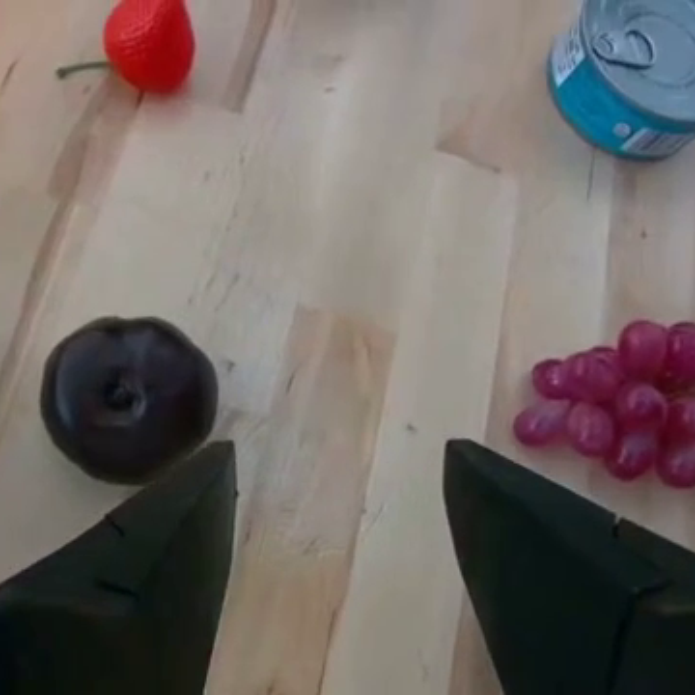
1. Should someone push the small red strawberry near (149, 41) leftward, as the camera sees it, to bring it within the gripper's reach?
no
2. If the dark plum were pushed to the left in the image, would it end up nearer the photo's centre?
no
